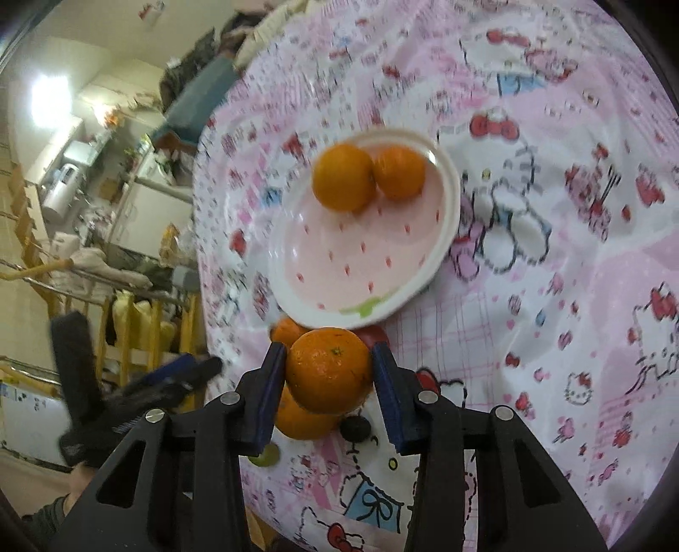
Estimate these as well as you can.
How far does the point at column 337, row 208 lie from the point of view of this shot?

around 228 mm

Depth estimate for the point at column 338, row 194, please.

around 217 mm

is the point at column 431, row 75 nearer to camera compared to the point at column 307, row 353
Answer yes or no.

no

